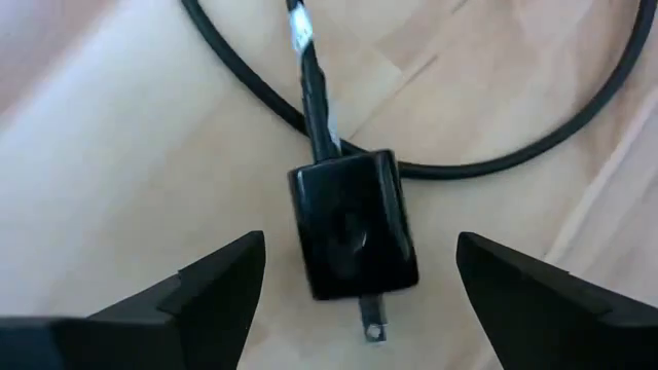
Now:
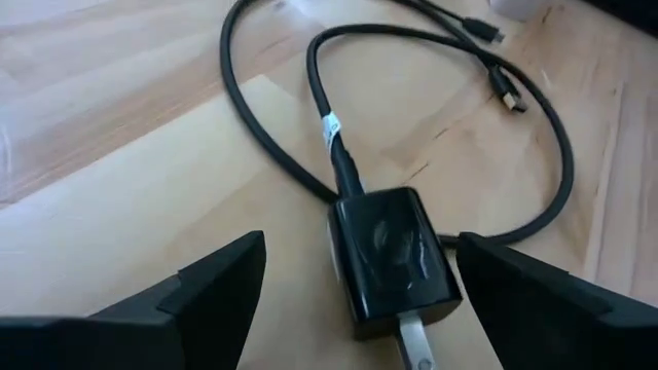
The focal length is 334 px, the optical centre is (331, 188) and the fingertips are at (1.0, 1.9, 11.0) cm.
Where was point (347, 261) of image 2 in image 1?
[305, 243]
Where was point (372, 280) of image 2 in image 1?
[328, 263]
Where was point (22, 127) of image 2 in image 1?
out of view
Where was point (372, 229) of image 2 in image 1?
[332, 209]
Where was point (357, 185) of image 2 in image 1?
[324, 135]
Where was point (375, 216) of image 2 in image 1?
[335, 193]
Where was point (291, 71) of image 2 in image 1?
out of view
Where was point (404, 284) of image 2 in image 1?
[357, 272]
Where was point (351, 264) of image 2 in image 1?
[308, 247]
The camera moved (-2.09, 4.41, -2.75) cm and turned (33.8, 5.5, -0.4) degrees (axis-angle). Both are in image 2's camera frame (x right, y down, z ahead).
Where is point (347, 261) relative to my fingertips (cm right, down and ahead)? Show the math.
Same point in image 1: (305, 243)
Lens distortion: small
Corrected for the turn = (305, 243) rotated by (-33.8, -5.5, 0.4) degrees = (255, 504)
Parallax in y = 504 - 261 = 243 px
Pixels from centre = 504 - 188 = 316 px
Depth = (focal length * move down - pixels from centre * move ahead) / parallax = (334 * 4.41 - 316 * (-2.75)) / 243 = (1472.94 - (-869)) / 243 = 2341.94 / 243 = 9.6 cm
Right of the camera = (x - centre x) * depth / focal length = (347 - 331) * 9.6 / 334 = 0.5 cm
Down from the camera = (y - centre y) * depth / focal length = (261 - 188) * 9.6 / 334 = 2.1 cm
From the fingertips = (right, down, depth) - fingertips = (0.5, 2.1, 9.6) - (1.0, 1.9, 11.0) = (-0.5, 0.2, -1.4) cm
Between the fingers? yes
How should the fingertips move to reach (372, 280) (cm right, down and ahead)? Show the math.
Same point in image 1: (328, 263)
Lens distortion: small
Corrected for the turn = (328, 263) rotated by (-33.8, -5.5, 0.4) degrees = (285, 541)
Parallax in y = 541 - 280 = 261 px
Pixels from centre = 541 - 188 = 353 px
Depth = (focal length * move down - pixels from centre * move ahead) / parallax = (334 * 4.41 - 353 * (-2.75)) / 261 = (1472.94 - (-970.75)) / 261 = 2443.69 / 261 = 9.4 cm
Right of the camera = (x - centre x) * depth / focal length = (372 - 331) * 9.4 / 334 = 1.2 cm
Down from the camera = (y - centre y) * depth / focal length = (280 - 188) * 9.4 / 334 = 2.6 cm
From the fingertips = (right, down, depth) - fingertips = (1.2, 2.6, 9.4) - (1.0, 1.9, 11.0) = (0.2, 0.7, -1.6) cm
Between the fingers? yes
